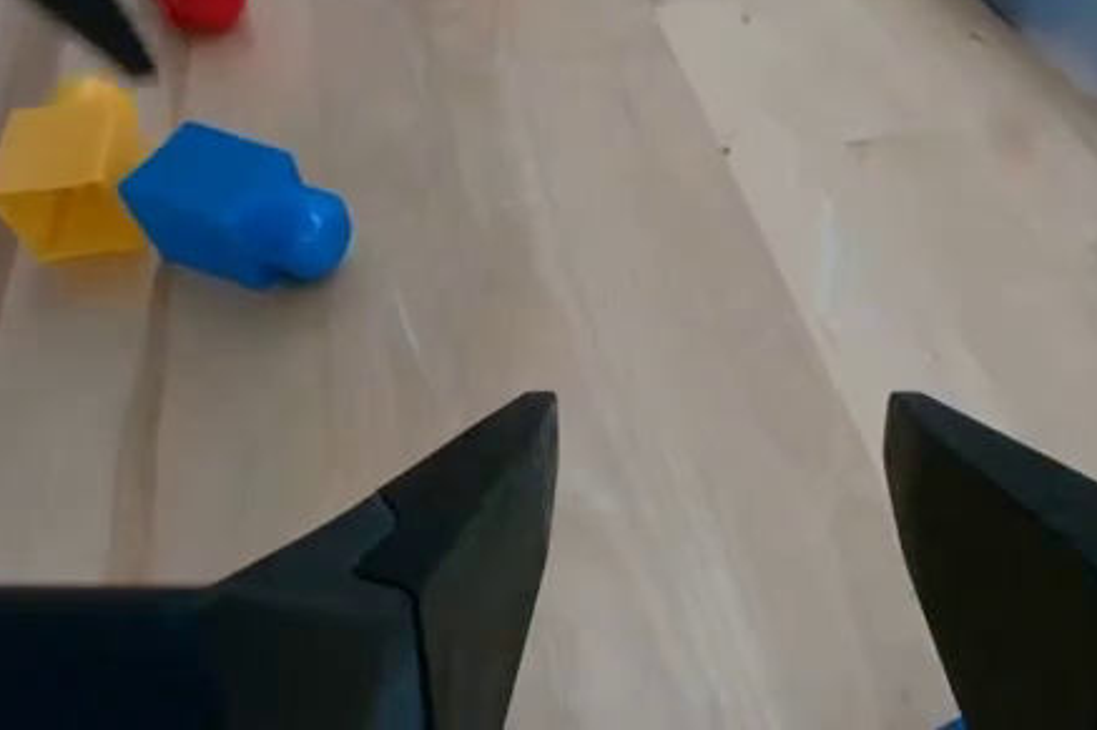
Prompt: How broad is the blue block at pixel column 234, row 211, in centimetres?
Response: About 4.2 centimetres.

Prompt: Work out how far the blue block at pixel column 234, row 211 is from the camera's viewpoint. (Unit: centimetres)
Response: About 23.2 centimetres.

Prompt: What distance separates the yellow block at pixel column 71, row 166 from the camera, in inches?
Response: About 9.3 inches.

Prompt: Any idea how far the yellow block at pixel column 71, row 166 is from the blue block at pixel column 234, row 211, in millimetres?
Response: About 52 millimetres.

